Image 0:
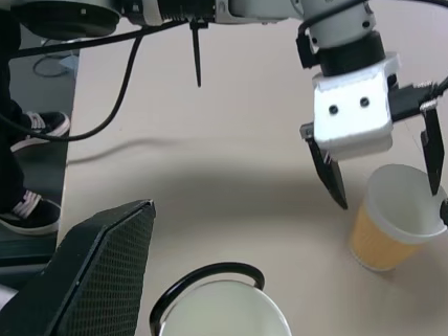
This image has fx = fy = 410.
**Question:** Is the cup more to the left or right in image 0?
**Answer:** right

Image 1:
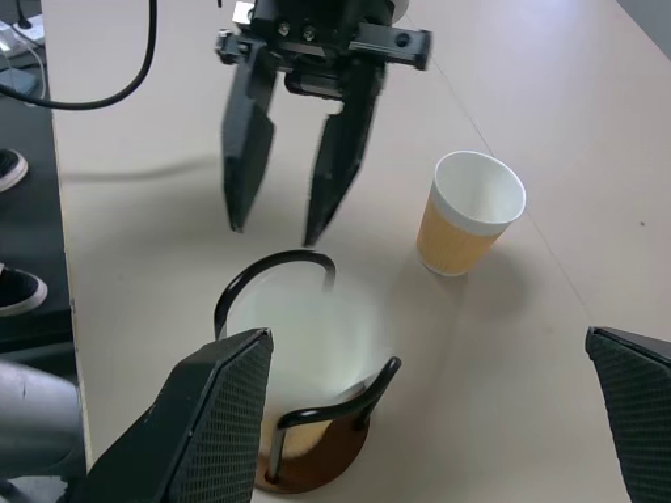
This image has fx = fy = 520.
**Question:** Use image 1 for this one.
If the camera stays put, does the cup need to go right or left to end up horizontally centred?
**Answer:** left

